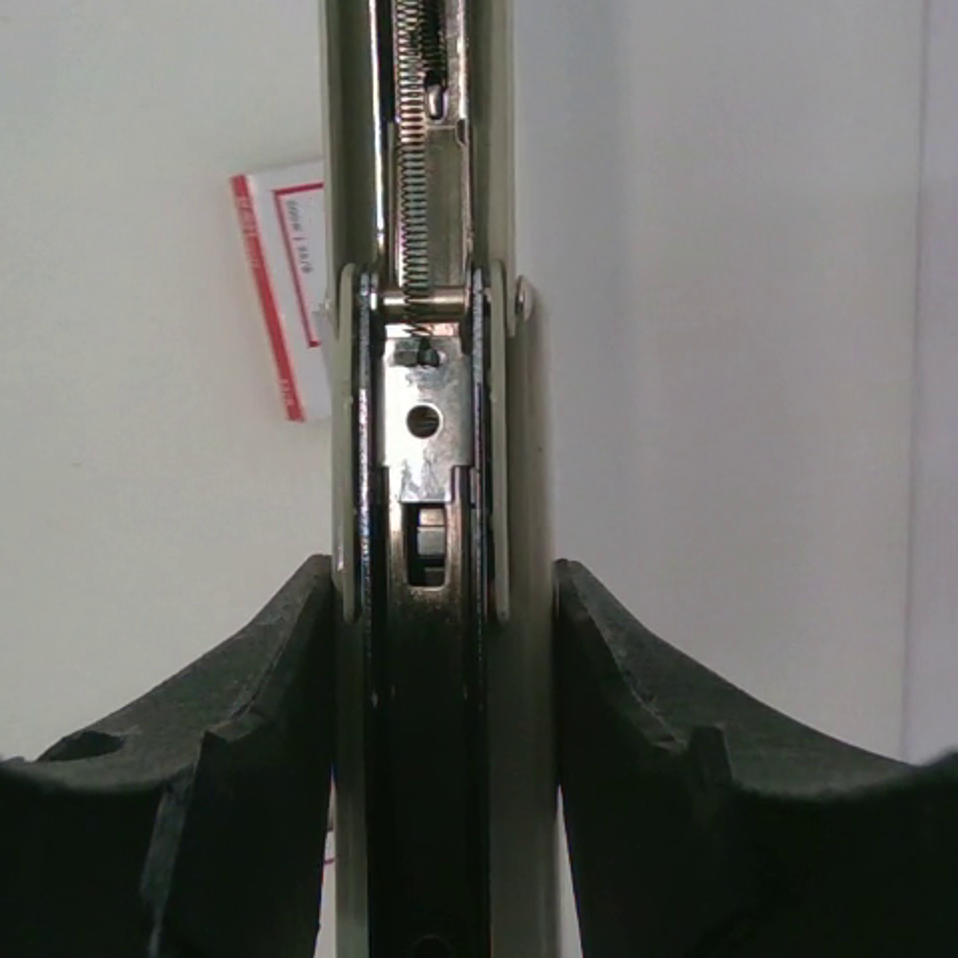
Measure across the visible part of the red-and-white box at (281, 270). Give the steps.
True size ≈ 6.9 cm
Endpoints: (276, 168), (290, 417)
Apparent size = √((290 - 276)² + (417 - 168)²) = 249 px
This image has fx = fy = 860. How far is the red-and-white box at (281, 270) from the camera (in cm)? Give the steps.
Distance = focal length × true size / apparent size = 860 × 6.9 / 249 = 23.8 cm
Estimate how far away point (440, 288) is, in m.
0.101
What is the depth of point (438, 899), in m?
0.099
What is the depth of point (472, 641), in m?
0.100
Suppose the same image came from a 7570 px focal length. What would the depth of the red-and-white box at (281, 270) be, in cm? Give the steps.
Distance = focal length × true size / apparent size = 7570 × 6.9 / 249 = 209.8 cm
